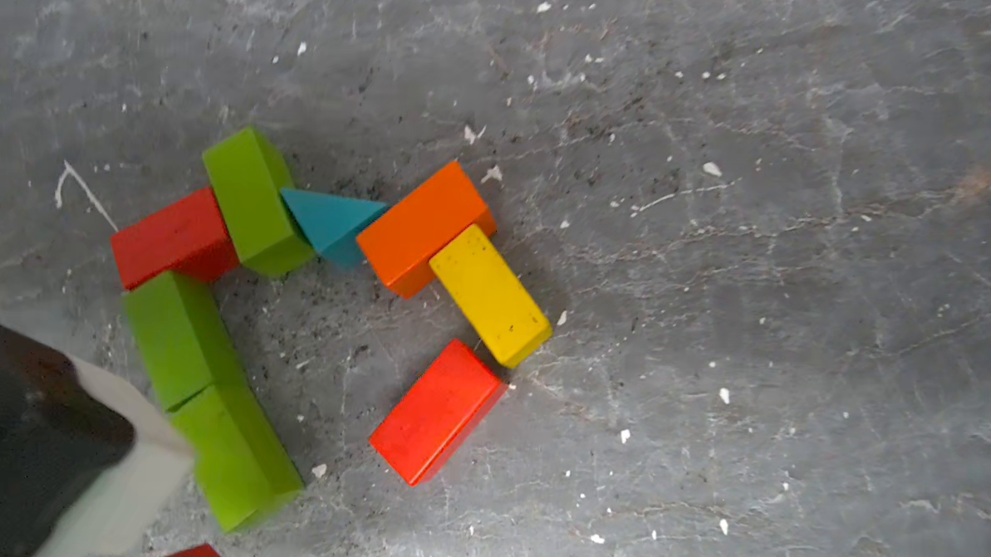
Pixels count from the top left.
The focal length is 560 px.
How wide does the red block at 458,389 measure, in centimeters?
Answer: The red block at 458,389: about 3.2 centimeters.
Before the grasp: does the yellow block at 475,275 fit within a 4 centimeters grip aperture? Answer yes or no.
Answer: Yes.
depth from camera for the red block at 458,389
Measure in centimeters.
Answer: 25.2 centimeters or so.
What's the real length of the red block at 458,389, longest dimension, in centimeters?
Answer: Somewhere around 6.0 centimeters.
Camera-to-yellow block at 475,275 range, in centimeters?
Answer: Roughly 25.8 centimeters from the viewpoint.
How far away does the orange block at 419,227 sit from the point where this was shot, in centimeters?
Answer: Roughly 26.3 centimeters from the viewpoint.
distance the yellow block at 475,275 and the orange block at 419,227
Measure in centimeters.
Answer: Around 3.5 centimeters.
